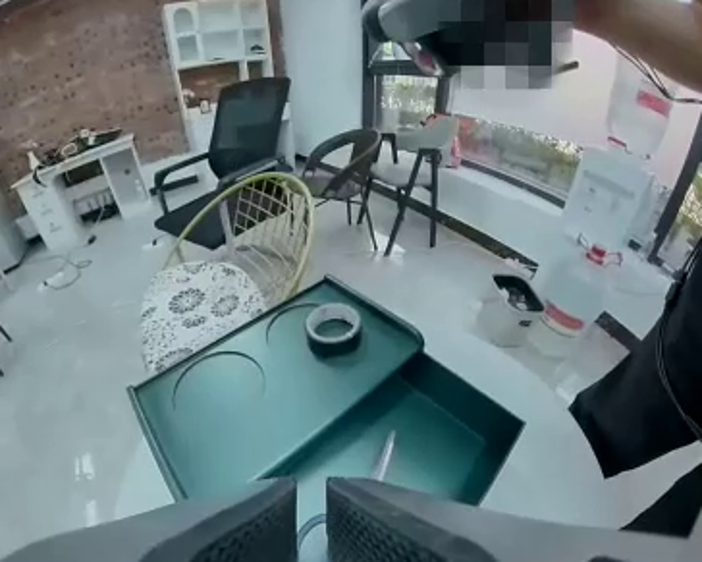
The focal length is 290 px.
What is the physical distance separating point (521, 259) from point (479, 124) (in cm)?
114.8

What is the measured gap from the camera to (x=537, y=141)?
1.925 meters

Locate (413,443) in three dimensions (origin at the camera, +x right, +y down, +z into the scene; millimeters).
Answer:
(66, 156, 259)

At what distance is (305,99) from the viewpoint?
3.504 m

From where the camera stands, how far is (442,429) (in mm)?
271

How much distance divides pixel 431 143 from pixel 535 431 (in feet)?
6.349

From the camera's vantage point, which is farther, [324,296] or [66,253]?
[66,253]

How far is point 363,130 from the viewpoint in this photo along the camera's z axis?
186.0 centimetres

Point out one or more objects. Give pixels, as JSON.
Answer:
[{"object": "blue handles", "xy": [313, 557]}]

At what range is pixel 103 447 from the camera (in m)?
0.798

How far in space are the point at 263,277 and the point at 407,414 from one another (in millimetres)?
1575

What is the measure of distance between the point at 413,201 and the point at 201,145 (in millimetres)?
2589

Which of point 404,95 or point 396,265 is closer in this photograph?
point 396,265

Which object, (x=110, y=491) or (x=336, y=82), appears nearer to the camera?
(x=110, y=491)

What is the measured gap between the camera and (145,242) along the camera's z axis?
2.151 m

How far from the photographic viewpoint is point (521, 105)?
1.900 m

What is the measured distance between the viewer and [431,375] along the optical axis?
0.285 metres

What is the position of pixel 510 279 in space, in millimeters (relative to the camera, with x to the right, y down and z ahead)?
(810, -29, 1444)
